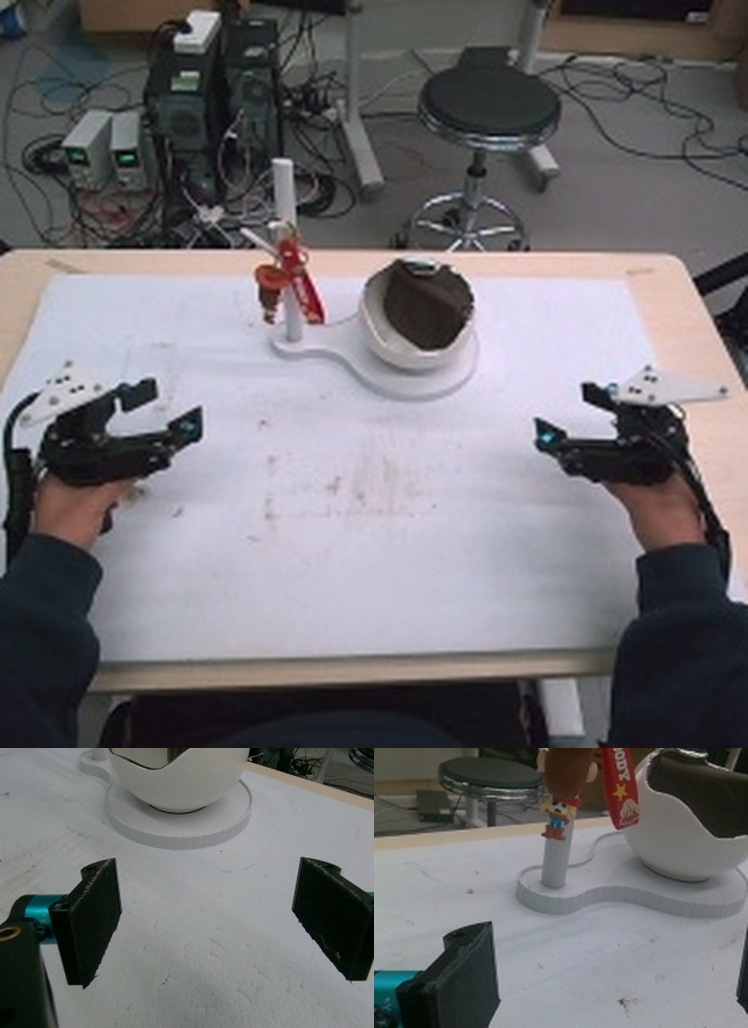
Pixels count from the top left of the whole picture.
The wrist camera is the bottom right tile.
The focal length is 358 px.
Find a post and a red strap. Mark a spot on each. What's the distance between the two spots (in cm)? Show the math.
Post: at (557, 860), depth ≈ 28.1 cm
Red strap: at (617, 784), depth ≈ 23.7 cm
Gap in the image plane ≈ 6.0 cm
Depth gap = 28.1 − 23.7 = 4.4 cm
Total distance = √(gap in the image plane² + depth gap²) = √(6.0² + 4.4²) = 7.4 cm
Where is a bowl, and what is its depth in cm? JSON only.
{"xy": [694, 835], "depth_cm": 29.1}
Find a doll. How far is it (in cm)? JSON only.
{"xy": [558, 781], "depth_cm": 21.5}
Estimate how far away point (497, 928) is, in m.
0.257
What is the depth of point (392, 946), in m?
0.222
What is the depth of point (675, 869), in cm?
32.6
